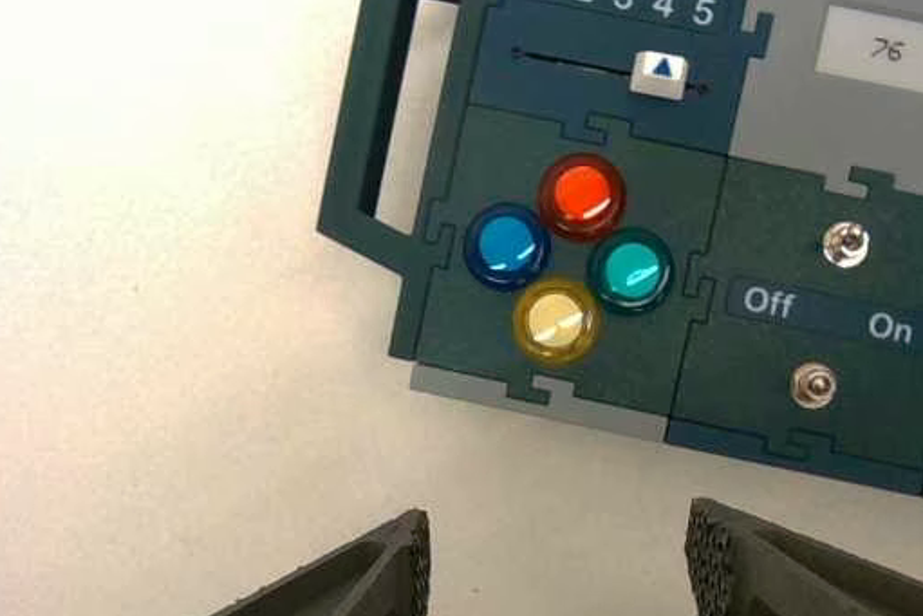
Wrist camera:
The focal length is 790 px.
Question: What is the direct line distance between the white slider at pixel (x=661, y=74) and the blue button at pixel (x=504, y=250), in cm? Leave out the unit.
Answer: 8.1

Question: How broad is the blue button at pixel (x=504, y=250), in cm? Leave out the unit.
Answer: 2.8

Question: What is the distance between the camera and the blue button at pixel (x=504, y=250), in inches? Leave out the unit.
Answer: 11.1

